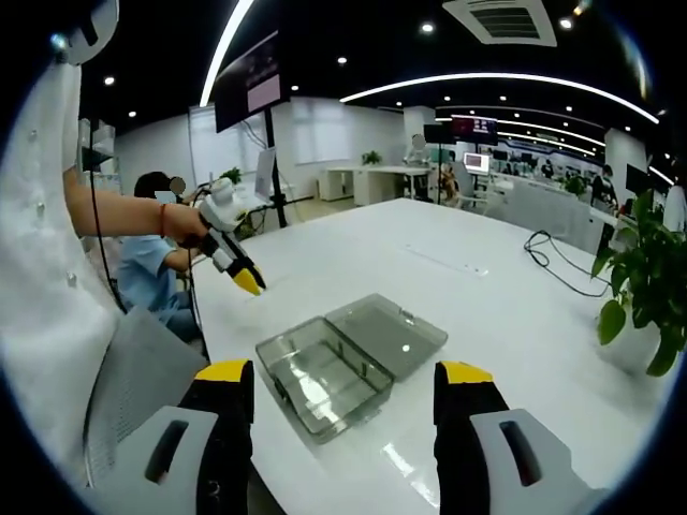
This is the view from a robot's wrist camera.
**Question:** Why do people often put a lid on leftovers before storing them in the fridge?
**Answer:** To keep them fresh

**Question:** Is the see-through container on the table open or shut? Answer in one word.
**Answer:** Open

**Question:** What's the distance from my viewpoint to the box at (323,376)?
**Answer:** 28.8 cm

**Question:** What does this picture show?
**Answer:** It shows a white table in a busy office, seen past gripper jaws with yellow tips, with a clear plastic container, a leafy plant and people nearby.

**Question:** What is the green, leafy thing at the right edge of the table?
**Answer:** It is a potted plant.

